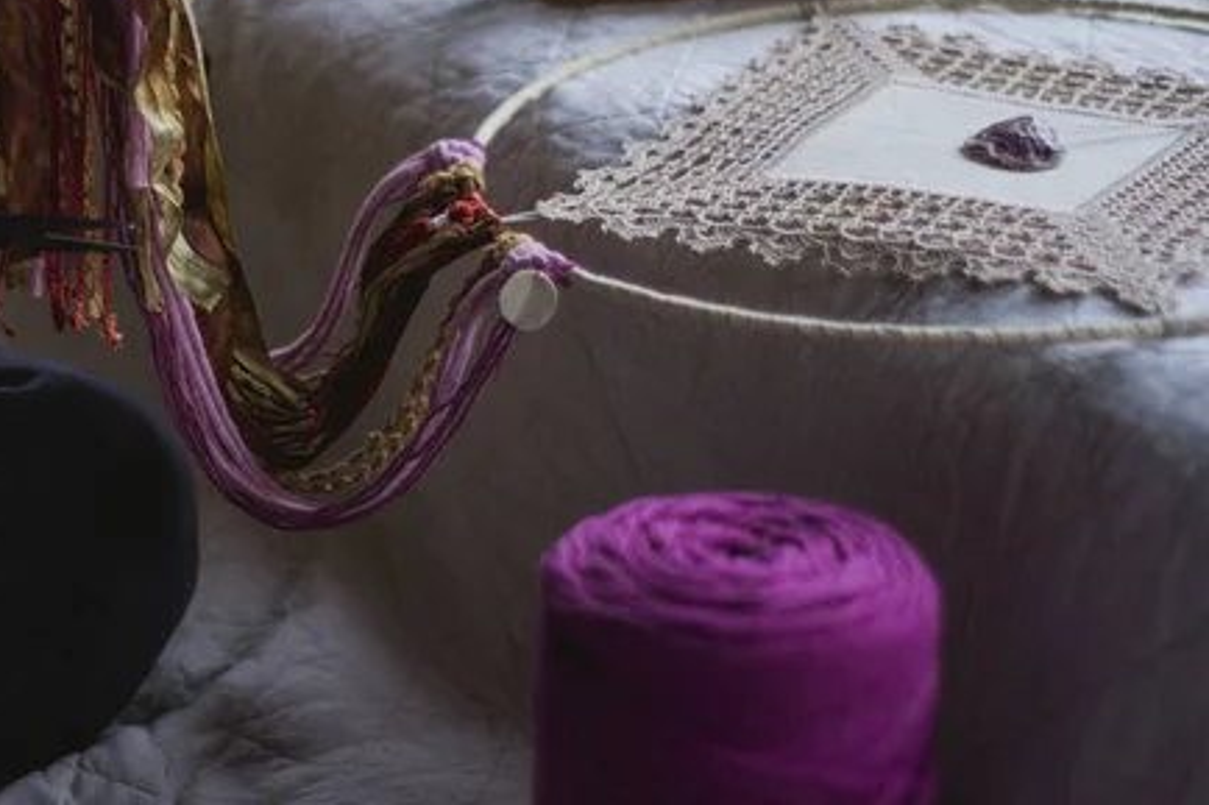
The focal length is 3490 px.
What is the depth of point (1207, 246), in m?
1.519
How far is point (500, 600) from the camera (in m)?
1.765
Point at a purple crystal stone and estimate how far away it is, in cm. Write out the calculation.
Position in the image: (1015, 146)
Opposite edges: (962, 146), (1062, 146)
Apparent size = 1062 − 962 = 100 px
True size ≈ 4.7 cm
Distance = focal length × true size ÷ apparent size = 3490 × 4.7 ÷ 100 = 164.0 cm
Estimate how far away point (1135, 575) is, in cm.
142.3
